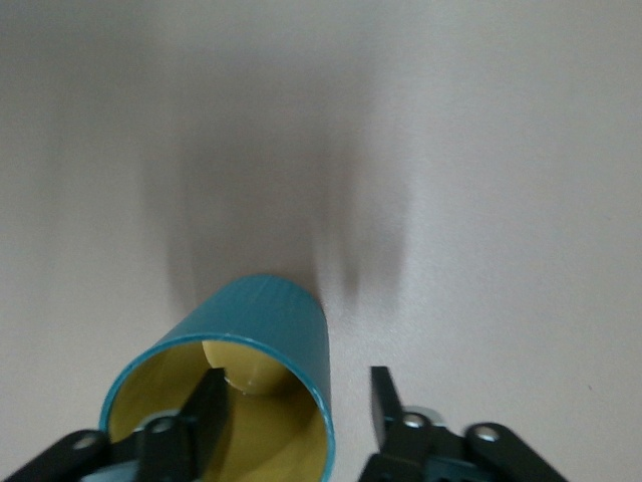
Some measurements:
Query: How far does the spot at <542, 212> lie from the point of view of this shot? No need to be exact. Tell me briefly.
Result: Estimated at 211 mm.
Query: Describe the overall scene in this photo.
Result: A blue cup with a yellow interior sits tipped toward the camera on a plain, pale surface. Two black gripper fingers reach in from the bottom edge, one of them overlapping the cup's opening. Soft shadows spread across the surface beyond the cup, and the rest of it is bare.
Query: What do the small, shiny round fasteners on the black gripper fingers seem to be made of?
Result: Metal
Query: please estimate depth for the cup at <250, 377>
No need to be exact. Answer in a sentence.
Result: The cup at <250, 377> sits about 211 mm away.
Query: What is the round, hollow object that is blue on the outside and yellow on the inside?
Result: A cup
